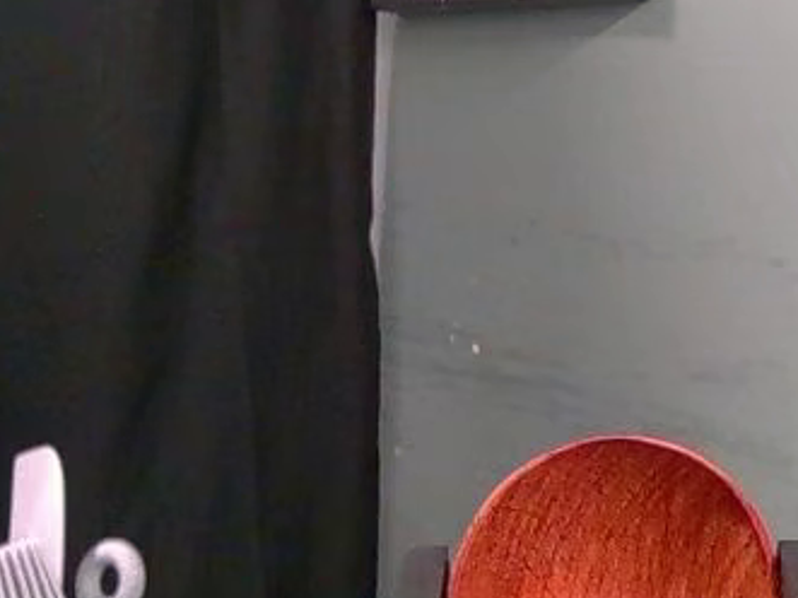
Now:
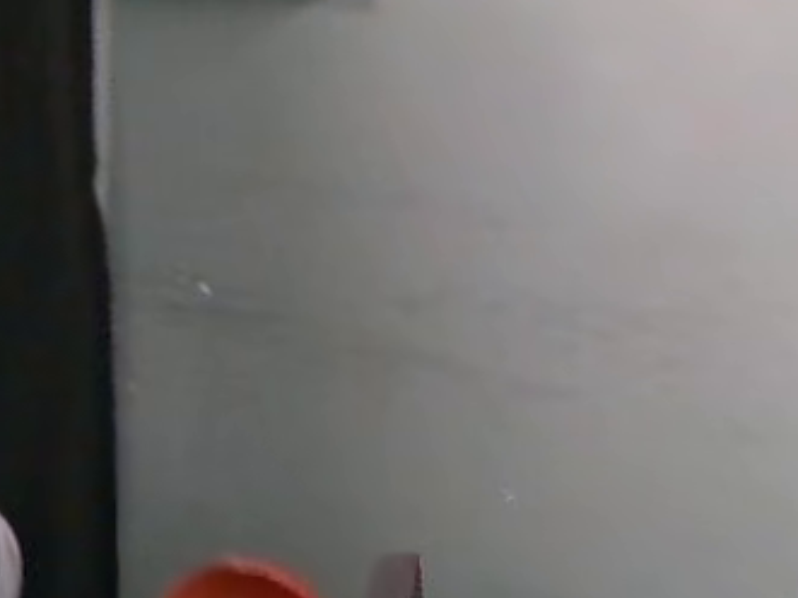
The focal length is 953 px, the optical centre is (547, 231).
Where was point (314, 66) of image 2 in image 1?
[604, 102]
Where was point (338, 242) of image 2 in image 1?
[626, 301]
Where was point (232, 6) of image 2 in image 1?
[516, 40]
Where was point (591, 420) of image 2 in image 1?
out of view
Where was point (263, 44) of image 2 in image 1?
[548, 80]
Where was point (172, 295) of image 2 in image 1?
[443, 354]
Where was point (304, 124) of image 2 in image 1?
[591, 167]
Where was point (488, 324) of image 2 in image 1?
out of view
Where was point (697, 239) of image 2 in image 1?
out of view
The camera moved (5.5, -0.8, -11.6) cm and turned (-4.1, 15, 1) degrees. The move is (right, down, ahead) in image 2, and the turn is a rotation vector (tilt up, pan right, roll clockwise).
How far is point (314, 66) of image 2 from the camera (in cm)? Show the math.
Match in image 1: (604, 102)
Lens distortion: small
With the camera's turn undone = (604, 102) rotated by (4.1, -15, -1) degrees = (348, 29)
Parallax in y = 29 − 66 = -37 px
Pixels from centre = 29 − 231 = -202 px
Depth = (focal length × move down − pixels from centre × move ahead) / parallax = (953 × (-0.8) − (-202) × (-11.6)) / (-37) = (-762.4 − 2343.2) / (-37) = -3105.6 / (-37) = 83.9 cm
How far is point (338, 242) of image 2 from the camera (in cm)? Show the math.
Match in image 1: (626, 301)
Lens distortion: small
With the camera's turn undone = (626, 301) rotated by (4.1, -15, -1) degrees = (375, 234)
Parallax in x = 375 − 338 = 37 px
Pixels from centre = 375 − 547 = -172 px
Depth = (focal length × move right − pixels from centre × move ahead) / parallax = (953 × 5.5 − (-172) × (-11.6)) / 37 = (5241.5 − 1995.2) / 37 = 3246.3 / 37 = 87.7 cm
